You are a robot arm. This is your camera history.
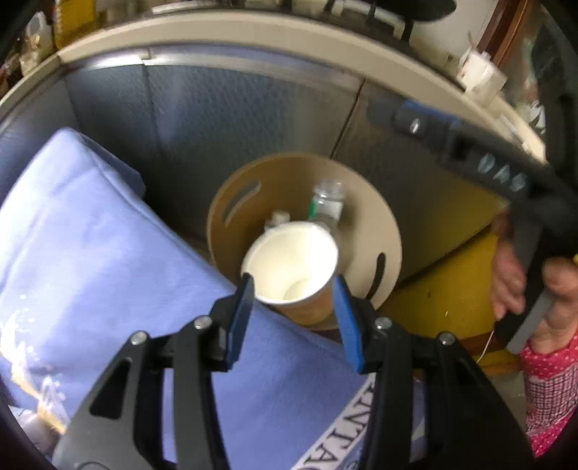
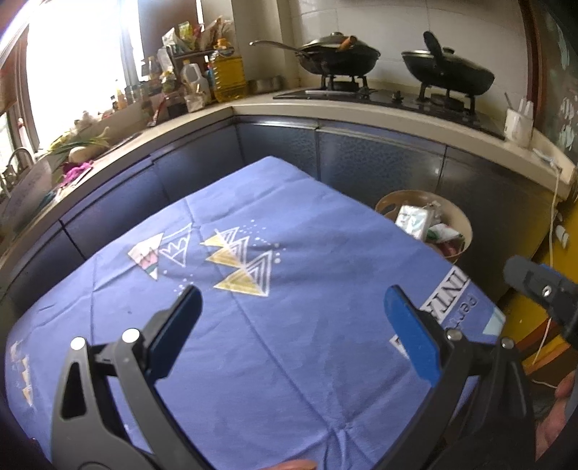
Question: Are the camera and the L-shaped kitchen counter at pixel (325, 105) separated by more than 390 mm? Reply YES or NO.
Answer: YES

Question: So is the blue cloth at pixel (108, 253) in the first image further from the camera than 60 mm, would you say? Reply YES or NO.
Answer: YES

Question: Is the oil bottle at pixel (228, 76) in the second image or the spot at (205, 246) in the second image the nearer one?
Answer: the spot at (205, 246) in the second image

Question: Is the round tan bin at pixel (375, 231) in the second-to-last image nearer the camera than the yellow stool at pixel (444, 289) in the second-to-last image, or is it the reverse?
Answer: the round tan bin

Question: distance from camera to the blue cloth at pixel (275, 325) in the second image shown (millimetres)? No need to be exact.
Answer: 235 mm

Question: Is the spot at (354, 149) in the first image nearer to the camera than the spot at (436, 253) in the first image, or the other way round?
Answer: the spot at (354, 149) in the first image

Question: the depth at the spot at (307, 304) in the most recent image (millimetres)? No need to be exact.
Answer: 250 mm

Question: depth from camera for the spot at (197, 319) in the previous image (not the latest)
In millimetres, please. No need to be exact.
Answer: 75 mm

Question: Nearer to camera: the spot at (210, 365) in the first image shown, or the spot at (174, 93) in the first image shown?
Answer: the spot at (210, 365) in the first image shown

